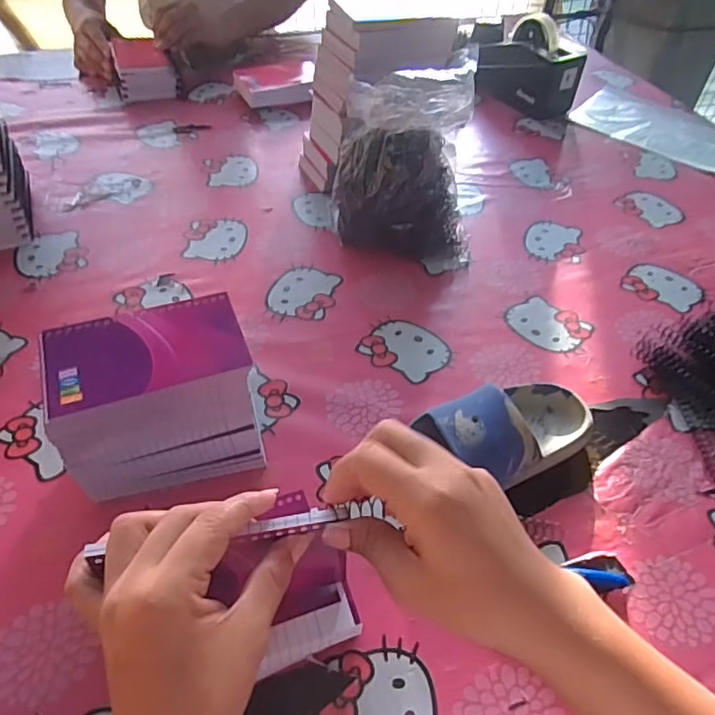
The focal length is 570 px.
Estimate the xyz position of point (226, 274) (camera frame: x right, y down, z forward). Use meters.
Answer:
(-0.143, -0.091, 0.624)

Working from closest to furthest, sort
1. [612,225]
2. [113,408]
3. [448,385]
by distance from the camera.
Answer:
[113,408]
[448,385]
[612,225]

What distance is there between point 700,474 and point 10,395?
1.952 feet

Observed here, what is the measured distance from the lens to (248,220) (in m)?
0.699

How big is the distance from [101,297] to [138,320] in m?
0.214

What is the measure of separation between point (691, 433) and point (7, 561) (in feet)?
1.827

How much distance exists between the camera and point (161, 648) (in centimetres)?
23.1

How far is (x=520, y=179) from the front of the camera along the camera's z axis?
0.795 m

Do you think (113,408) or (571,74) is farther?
(571,74)

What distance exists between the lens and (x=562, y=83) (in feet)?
2.935

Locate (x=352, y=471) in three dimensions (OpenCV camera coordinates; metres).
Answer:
(-0.002, 0.055, 0.276)

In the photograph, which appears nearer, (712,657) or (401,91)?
(712,657)

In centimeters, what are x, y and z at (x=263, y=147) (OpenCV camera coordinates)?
(-13.3, -30.0, 81.4)

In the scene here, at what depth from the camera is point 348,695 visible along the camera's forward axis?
0.356 m

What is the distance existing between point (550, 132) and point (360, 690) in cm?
83.4

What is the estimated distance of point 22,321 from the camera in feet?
1.848

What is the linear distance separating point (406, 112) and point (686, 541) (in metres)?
0.447

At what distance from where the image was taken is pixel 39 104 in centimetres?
86.5

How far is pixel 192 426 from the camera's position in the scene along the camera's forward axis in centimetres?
41.7

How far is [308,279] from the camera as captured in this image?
0.625 m

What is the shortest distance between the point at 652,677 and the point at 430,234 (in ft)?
1.589

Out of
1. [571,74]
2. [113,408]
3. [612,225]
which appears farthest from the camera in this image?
[571,74]

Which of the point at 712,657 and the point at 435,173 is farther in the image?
the point at 435,173
